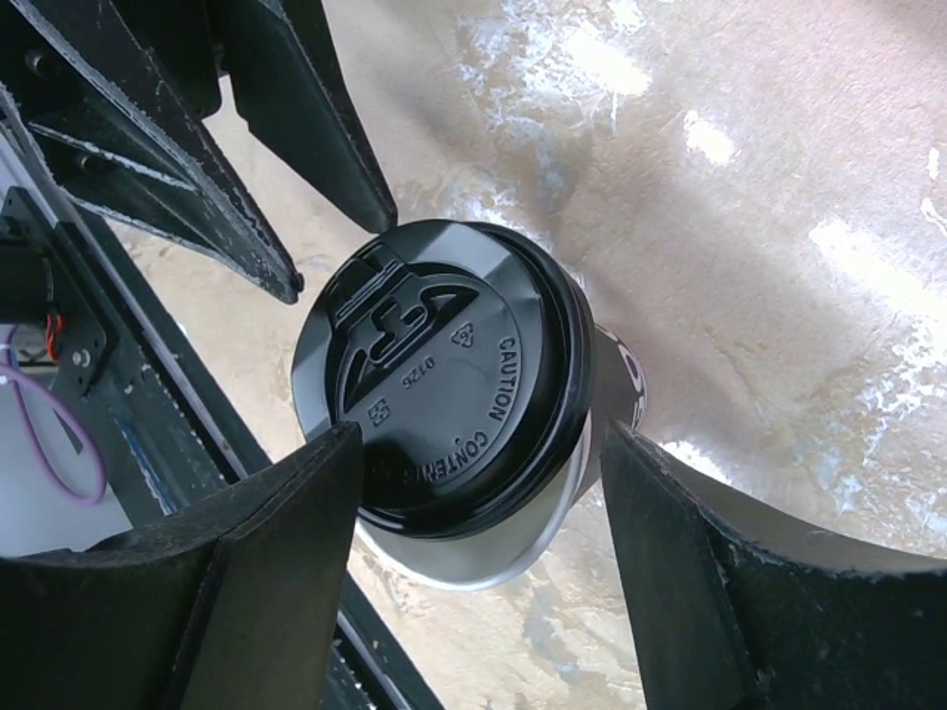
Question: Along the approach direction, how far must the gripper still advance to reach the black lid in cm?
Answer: 1.9 cm.

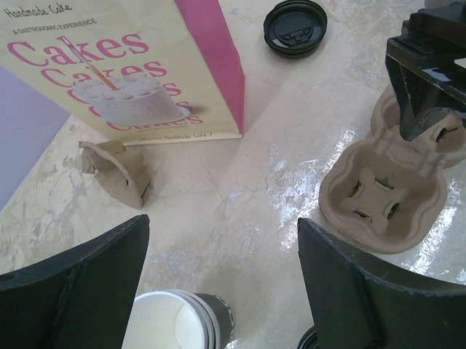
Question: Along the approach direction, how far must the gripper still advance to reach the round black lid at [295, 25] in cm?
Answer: 37.7 cm.

